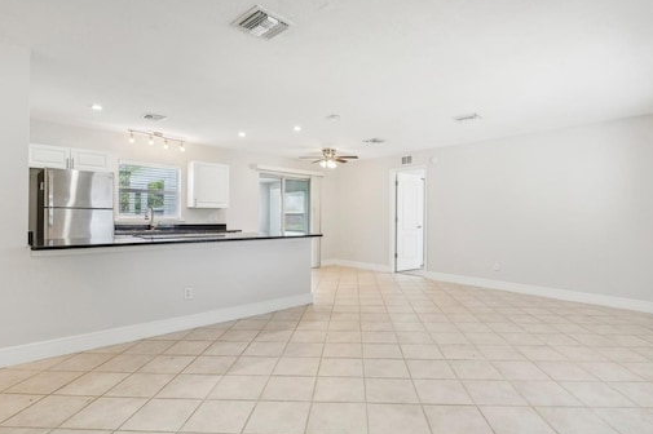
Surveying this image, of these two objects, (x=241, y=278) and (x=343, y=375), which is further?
(x=241, y=278)

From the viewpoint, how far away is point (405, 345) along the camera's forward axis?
3.16 meters

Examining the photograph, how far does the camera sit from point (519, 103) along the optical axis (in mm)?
3884

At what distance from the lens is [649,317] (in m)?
3.98

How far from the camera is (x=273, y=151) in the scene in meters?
7.09

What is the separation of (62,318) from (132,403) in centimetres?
136

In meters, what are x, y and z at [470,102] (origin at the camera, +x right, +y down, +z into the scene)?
(1.67, -1.33, 3.88)

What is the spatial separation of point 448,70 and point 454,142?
322 centimetres

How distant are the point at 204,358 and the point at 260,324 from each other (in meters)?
0.94

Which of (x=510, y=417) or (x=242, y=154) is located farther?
(x=242, y=154)

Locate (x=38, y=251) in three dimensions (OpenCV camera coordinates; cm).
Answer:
(-235, 28, 290)

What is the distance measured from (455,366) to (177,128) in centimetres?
492

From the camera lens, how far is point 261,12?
2.24 m

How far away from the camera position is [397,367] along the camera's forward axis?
2.69m

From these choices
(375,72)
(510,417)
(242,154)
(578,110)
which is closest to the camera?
(510,417)

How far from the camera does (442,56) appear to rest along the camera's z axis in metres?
2.77

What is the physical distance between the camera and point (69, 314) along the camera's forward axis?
3063 millimetres

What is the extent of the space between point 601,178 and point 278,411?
16.6 feet

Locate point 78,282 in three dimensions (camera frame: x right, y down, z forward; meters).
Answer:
(-2.18, 0.58, 3.11)

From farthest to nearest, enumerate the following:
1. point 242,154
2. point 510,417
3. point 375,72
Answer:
point 242,154 > point 375,72 > point 510,417

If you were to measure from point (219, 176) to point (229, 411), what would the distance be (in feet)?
16.0

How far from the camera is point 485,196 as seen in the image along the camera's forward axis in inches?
228
